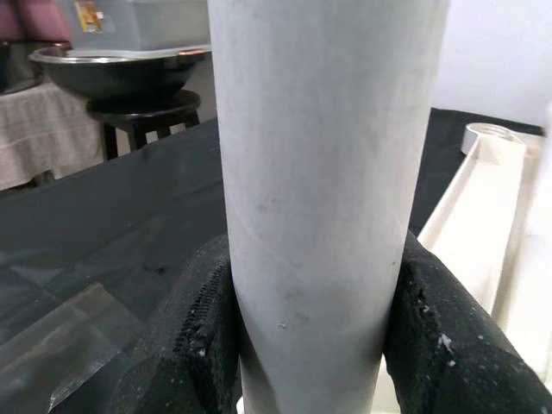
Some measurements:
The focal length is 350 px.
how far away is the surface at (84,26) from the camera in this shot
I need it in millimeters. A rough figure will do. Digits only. 764
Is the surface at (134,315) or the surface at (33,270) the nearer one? surface at (134,315)
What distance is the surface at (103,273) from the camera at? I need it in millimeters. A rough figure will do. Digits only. 267
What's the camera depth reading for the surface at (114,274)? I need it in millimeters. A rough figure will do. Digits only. 266
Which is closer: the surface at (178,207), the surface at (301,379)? surface at (301,379)
